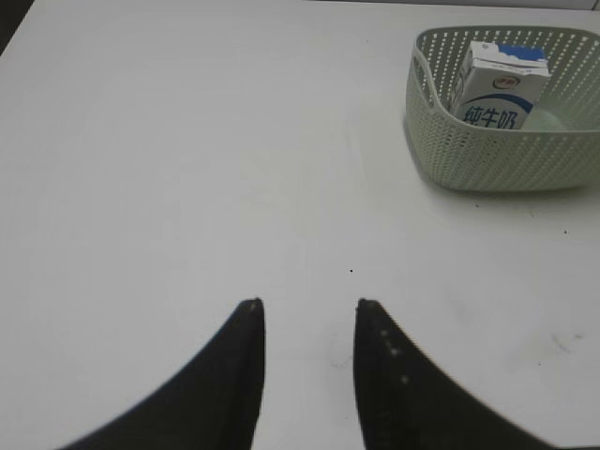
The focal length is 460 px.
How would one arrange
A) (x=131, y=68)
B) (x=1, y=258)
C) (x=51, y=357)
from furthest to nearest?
(x=131, y=68) > (x=1, y=258) > (x=51, y=357)

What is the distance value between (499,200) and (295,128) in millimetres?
203

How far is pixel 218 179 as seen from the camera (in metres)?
0.419

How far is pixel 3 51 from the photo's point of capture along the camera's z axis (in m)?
0.543

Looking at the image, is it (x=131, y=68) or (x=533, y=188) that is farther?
(x=131, y=68)

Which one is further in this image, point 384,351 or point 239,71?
point 239,71

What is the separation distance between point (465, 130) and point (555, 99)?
0.211m

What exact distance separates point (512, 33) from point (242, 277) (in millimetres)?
346

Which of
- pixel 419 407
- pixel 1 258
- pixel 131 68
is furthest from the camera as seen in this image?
pixel 131 68

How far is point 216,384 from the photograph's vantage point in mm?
78

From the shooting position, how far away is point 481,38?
45.1cm

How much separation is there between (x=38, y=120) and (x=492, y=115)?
43.0 centimetres

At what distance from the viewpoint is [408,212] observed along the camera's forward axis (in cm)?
40.1

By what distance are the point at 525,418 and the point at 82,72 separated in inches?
20.47

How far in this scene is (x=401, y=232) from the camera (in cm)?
38.7

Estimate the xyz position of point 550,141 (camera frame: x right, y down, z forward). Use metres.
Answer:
(0.186, -0.051, 0.345)

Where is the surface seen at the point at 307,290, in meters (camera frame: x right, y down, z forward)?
(0.006, 0.061, 0.350)

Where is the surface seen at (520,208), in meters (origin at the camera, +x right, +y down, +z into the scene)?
(0.195, -0.001, 0.410)

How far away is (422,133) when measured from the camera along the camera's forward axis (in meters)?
0.395

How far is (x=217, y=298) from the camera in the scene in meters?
0.345

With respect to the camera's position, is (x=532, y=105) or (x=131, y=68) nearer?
(x=532, y=105)

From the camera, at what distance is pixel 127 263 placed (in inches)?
14.18

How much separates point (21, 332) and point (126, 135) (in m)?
0.203
